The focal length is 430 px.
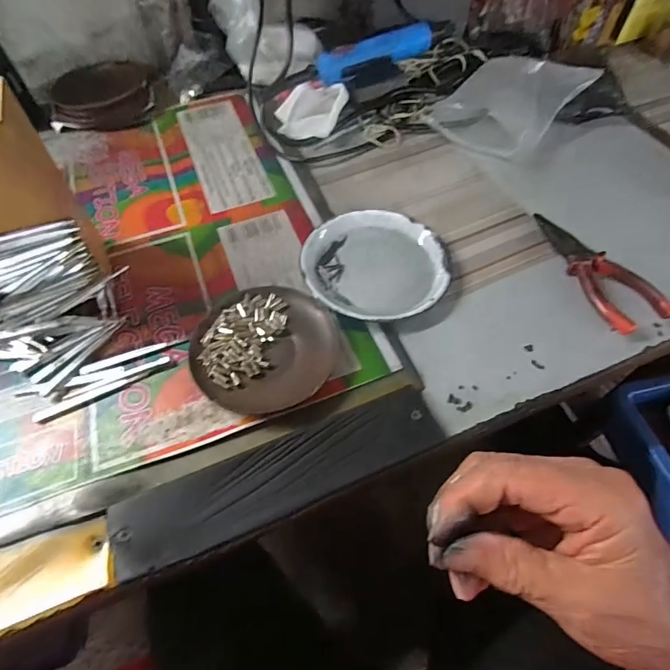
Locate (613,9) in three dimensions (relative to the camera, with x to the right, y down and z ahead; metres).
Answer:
(0.376, -0.439, 0.580)

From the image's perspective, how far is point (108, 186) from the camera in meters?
0.481

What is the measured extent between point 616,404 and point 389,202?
1.018 feet

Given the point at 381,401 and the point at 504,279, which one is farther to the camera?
the point at 504,279

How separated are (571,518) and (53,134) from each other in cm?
65.6

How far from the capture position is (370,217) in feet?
1.406

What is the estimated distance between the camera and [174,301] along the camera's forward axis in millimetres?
389

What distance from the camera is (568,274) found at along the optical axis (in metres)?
0.396

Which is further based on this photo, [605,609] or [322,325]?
[322,325]

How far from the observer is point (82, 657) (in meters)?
0.769

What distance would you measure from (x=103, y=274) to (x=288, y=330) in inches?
7.05

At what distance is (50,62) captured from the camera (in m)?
0.553

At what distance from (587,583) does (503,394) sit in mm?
179

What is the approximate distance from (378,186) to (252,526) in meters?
0.361

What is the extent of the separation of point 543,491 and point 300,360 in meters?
0.208

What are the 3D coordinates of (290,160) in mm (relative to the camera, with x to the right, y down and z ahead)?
(-51, -202, 499)

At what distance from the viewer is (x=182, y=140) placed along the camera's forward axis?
0.524m

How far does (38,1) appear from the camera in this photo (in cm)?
50.6

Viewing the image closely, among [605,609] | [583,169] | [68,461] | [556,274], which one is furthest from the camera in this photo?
[583,169]

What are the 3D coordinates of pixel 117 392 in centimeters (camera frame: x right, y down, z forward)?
(-17.1, 4.5, 33.8)

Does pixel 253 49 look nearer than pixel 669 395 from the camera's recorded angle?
No

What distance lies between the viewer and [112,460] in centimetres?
30.7

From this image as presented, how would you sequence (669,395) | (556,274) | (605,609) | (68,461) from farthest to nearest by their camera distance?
(669,395) → (556,274) → (68,461) → (605,609)
